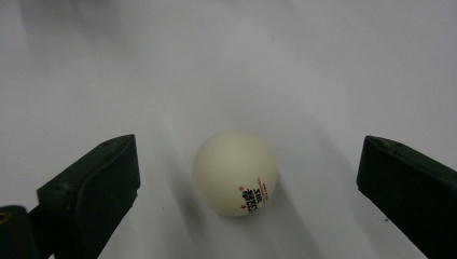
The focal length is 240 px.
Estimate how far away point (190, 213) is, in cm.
12.0
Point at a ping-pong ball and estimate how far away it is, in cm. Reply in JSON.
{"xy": [234, 173], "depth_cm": 9.4}
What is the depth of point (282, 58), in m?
0.175
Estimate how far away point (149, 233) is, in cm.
11.4
